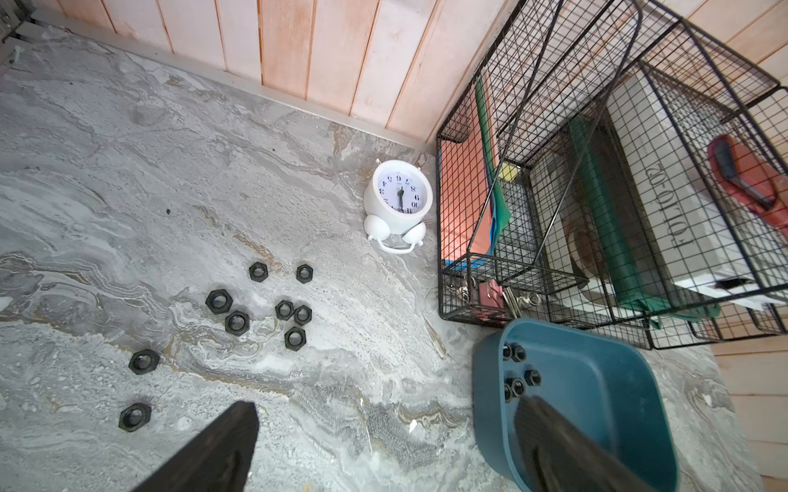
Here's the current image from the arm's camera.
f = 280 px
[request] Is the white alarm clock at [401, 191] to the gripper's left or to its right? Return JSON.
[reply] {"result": "right"}
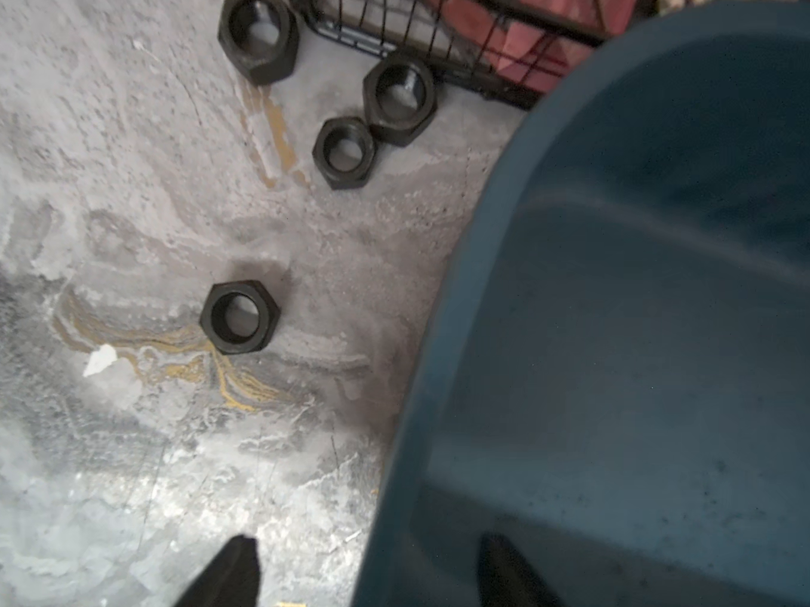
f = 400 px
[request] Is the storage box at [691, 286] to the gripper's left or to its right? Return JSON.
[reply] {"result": "right"}
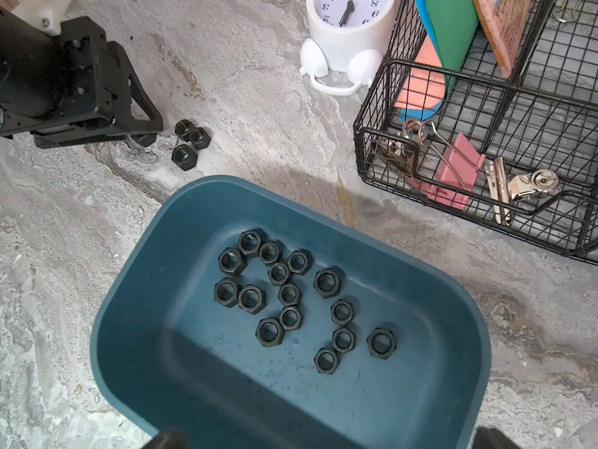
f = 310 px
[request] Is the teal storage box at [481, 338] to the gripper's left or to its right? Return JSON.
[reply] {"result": "right"}
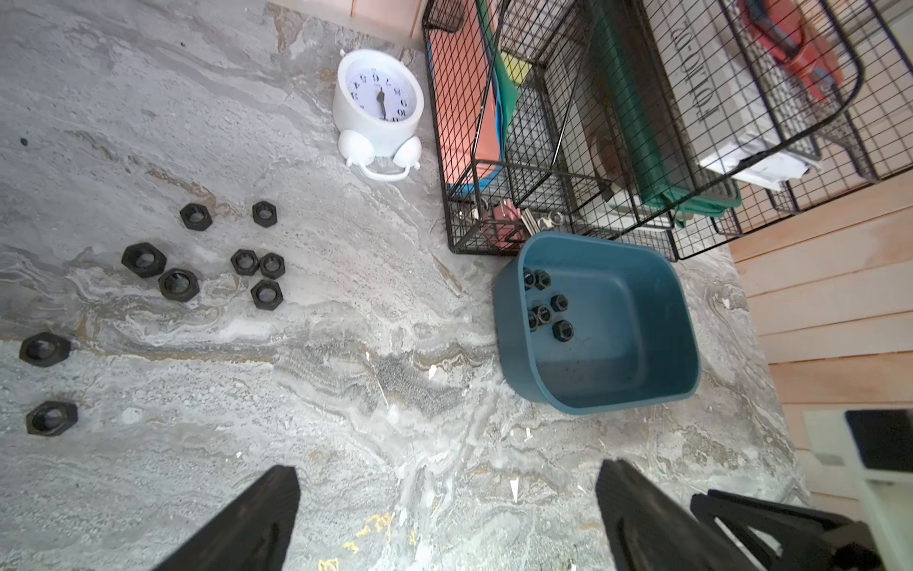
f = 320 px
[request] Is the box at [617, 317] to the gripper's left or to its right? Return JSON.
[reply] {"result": "right"}
